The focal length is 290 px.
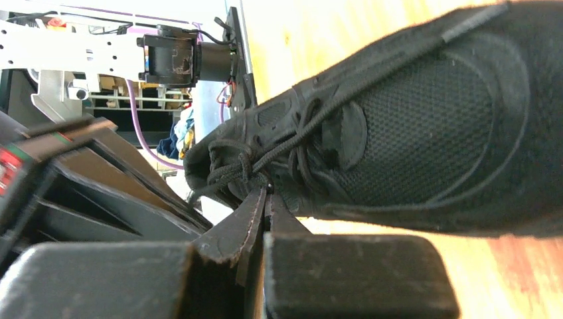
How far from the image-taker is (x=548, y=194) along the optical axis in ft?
0.23

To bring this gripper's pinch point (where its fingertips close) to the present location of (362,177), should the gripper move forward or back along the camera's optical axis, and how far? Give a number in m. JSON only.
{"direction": "back", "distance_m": 0.042}

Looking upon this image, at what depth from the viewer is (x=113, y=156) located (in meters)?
0.15

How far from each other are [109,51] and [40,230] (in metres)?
0.33

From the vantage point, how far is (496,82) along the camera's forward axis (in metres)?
0.07

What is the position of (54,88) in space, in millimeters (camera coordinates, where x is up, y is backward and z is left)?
(180, -728, 580)

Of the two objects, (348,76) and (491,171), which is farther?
(348,76)

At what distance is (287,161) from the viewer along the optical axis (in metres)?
0.14

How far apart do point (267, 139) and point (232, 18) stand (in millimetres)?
421

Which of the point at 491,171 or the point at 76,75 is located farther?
the point at 76,75

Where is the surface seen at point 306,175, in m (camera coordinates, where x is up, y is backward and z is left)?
(-0.007, -0.123, -0.012)

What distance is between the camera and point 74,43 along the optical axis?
0.37 m

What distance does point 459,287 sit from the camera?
147 mm

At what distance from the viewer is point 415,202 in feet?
0.33

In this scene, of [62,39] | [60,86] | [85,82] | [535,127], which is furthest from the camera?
[85,82]

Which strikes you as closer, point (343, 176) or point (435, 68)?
point (435, 68)

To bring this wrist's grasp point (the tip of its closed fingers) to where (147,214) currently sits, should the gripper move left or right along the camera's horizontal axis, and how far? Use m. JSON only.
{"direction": "left", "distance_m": 0.060}

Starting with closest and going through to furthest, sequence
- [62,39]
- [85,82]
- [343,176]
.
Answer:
1. [343,176]
2. [62,39]
3. [85,82]

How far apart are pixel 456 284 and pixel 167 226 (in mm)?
154

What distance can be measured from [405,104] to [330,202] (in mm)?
52

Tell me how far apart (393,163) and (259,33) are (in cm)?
35.6

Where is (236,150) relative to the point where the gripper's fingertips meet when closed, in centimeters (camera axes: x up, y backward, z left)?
(2.2, -2.4, 2.0)

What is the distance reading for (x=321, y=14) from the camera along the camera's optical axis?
0.26 meters

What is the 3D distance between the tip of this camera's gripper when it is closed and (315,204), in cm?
2.9

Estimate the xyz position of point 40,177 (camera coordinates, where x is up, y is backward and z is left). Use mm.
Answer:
(-9, -123, 104)

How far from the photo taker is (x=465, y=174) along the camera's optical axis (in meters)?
0.08

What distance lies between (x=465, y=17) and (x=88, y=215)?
17.6 cm
